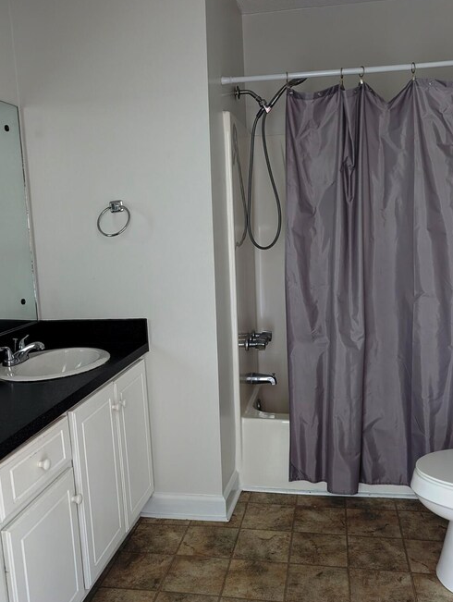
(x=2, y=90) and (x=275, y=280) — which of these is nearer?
(x=2, y=90)

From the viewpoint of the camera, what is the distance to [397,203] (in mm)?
2545

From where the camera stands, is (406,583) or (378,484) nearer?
(406,583)

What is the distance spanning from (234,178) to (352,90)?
635 mm

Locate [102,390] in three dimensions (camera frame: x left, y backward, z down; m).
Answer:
(0.42, -2.08, 0.31)

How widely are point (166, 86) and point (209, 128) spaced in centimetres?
23

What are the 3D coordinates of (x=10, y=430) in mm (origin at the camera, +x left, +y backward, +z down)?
(543, -1537, 326)

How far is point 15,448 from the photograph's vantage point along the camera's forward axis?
1537mm

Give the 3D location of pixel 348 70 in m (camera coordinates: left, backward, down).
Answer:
(-0.48, -2.44, -0.91)

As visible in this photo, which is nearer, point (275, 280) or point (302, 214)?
point (302, 214)

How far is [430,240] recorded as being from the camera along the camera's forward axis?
8.20 ft

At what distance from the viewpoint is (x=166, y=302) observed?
8.29 ft

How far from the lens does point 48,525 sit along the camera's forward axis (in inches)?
66.8

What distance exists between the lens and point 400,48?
310 cm

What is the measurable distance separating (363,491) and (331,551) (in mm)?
502

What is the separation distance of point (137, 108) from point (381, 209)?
107 centimetres

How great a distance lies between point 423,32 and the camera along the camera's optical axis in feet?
10.1

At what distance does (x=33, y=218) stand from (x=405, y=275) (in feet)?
5.18

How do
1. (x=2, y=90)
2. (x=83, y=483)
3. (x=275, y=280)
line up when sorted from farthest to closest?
(x=275, y=280) > (x=2, y=90) > (x=83, y=483)

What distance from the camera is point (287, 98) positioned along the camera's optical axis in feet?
8.37

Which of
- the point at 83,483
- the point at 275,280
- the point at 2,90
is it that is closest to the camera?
the point at 83,483

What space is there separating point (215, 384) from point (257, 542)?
0.66 meters

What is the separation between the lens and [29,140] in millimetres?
2547
